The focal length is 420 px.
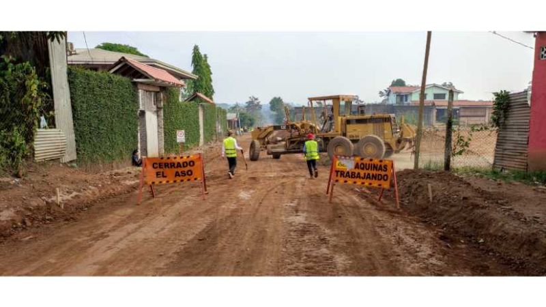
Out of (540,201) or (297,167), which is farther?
(297,167)

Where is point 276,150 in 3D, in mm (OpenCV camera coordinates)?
(156, -156, 21062)

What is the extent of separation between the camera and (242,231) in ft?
24.5

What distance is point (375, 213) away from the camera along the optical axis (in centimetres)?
920

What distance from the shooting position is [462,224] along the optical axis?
26.7 feet

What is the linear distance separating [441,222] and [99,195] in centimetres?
865

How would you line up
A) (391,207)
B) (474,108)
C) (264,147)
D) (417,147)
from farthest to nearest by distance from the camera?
(474,108), (264,147), (417,147), (391,207)

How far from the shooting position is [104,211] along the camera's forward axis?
9.53 meters

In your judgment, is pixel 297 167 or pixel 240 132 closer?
pixel 297 167

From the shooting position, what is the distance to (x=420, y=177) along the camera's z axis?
12375 mm

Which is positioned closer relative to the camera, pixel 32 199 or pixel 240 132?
pixel 32 199

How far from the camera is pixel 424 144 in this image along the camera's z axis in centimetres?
2719

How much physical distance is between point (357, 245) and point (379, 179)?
3.69 meters

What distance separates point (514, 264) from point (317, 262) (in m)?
2.92

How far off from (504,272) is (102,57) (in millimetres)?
28980

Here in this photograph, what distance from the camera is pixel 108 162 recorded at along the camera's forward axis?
1513 centimetres

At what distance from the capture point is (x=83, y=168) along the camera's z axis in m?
13.4

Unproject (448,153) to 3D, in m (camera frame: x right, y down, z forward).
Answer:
(5.08, 0.01, 12.07)

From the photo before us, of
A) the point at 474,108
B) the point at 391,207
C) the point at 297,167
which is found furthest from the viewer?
the point at 474,108

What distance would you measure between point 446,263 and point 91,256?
204 inches

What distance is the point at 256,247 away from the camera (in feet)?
21.2

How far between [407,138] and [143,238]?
16.3 meters

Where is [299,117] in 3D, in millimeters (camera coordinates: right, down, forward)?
(4264, -5926, 67438)
